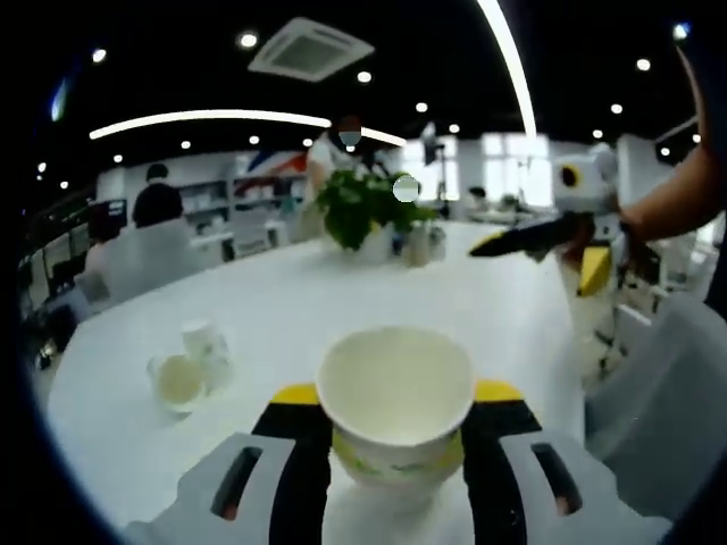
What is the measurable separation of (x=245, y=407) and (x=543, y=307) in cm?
51.4

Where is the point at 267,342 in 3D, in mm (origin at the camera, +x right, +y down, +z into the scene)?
(-193, 102, 346)

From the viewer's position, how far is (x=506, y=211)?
349.5 cm

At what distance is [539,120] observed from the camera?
3.550 metres

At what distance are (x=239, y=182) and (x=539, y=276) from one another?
547.6 cm

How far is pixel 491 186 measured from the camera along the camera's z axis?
4.766 metres

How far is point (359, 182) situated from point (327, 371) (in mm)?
699

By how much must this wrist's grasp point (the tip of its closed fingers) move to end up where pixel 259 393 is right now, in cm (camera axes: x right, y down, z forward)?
(-15.0, 8.6, 11.2)

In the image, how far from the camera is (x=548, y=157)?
3.845 meters

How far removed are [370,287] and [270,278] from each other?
0.330 metres

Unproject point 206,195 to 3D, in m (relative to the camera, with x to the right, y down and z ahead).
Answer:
(-3.594, -1.646, 3.586)

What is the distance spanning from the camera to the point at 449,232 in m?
1.329

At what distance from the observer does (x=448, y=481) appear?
137 millimetres

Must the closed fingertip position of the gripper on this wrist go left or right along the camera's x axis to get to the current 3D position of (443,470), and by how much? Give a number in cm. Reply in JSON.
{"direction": "right", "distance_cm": 2.8}

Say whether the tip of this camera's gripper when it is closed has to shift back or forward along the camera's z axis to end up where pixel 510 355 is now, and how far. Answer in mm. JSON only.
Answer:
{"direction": "forward", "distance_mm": 161}

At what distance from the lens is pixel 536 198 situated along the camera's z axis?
4250mm

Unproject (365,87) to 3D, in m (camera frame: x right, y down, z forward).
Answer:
(-0.378, -3.197, 3.115)

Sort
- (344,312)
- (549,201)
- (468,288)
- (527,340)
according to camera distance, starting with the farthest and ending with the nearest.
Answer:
(549,201), (468,288), (344,312), (527,340)

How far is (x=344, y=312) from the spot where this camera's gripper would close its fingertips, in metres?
0.326

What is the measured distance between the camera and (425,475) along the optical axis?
0.263ft

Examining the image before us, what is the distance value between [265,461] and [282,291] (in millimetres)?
562

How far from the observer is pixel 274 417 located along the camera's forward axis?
0.244ft

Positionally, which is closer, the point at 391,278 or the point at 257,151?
the point at 391,278

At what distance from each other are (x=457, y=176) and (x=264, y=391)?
18.963ft

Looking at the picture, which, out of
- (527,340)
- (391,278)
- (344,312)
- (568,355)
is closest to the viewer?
(568,355)

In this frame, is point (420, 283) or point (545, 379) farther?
point (420, 283)

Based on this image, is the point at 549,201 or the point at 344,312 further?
the point at 549,201
